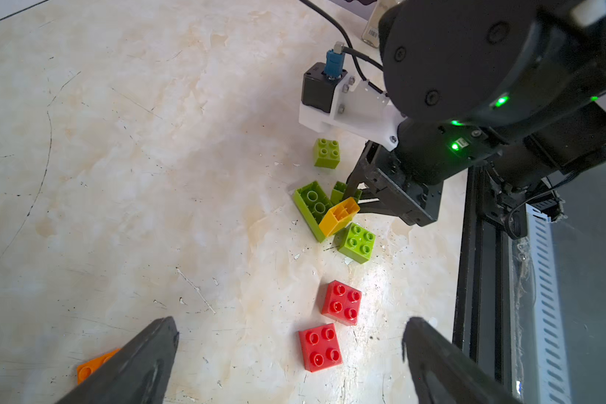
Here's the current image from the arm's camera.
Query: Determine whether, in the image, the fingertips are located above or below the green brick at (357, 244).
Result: below
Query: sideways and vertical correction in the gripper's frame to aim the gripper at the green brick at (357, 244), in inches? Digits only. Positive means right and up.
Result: (+3.2, -3.4)
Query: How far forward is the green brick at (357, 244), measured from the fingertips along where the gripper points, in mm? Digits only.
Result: 161
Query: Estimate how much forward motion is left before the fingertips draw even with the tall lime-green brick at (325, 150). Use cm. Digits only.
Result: 25.7
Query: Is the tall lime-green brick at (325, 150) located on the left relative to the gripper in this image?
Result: no
